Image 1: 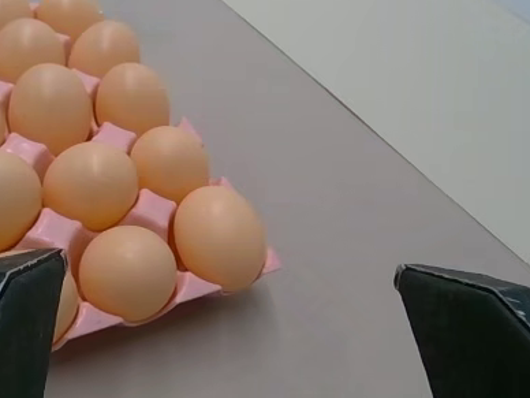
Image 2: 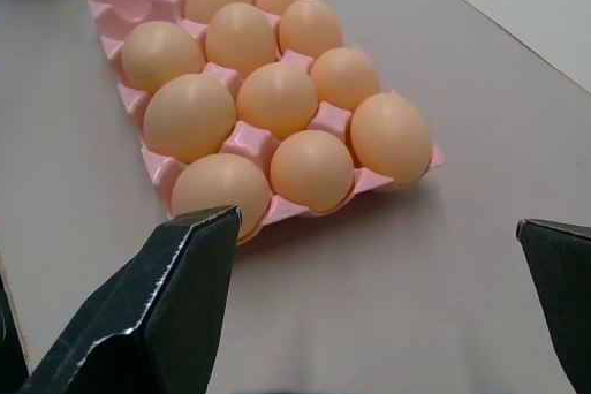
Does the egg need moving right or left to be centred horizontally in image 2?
Left
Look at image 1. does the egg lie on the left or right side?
Left
